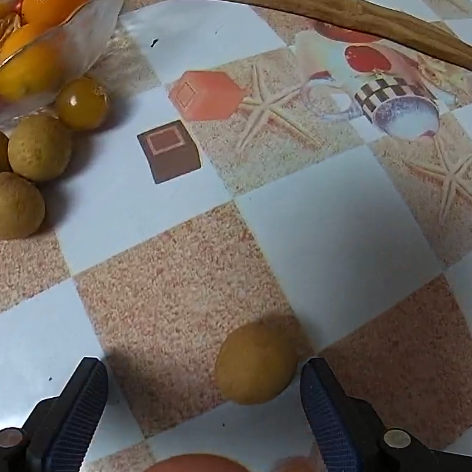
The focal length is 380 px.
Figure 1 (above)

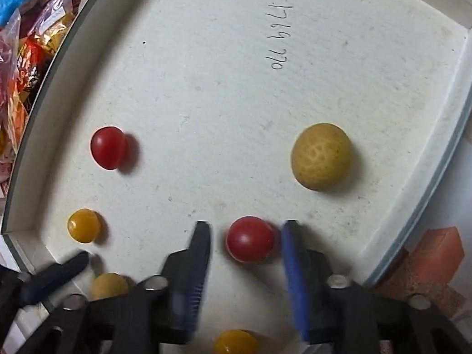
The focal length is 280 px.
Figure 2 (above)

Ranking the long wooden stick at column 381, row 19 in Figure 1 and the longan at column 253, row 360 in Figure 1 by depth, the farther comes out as the long wooden stick.
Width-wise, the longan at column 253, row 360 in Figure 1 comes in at 0.024 m.
